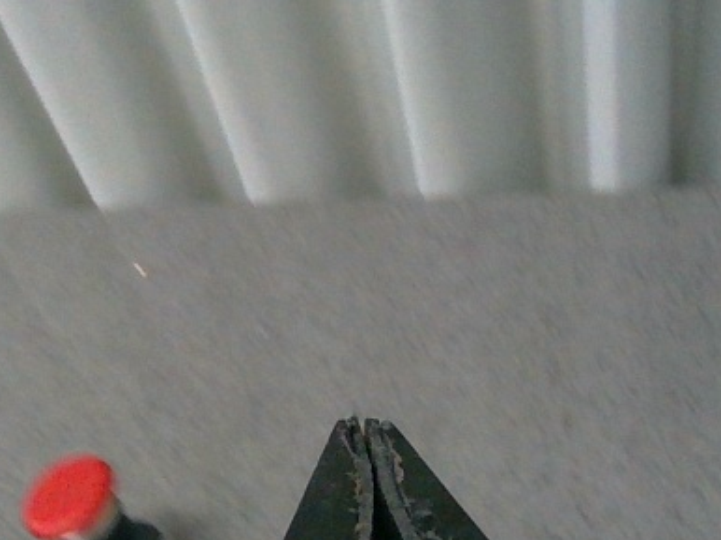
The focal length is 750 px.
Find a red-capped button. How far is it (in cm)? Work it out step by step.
Pixel: (66, 501)
Opposite edges: (41, 538), (94, 459)
Span in pixels = √((94 − 41)² + (538 − 459)²) = 95 px
Actual span ≈ 3.4 cm
Depth = focal length × actual span ÷ span in pixels = 750 × 3.4 ÷ 95 = 26.8 cm
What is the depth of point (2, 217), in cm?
69.4
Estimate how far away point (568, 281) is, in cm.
41.7
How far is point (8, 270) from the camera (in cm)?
62.1
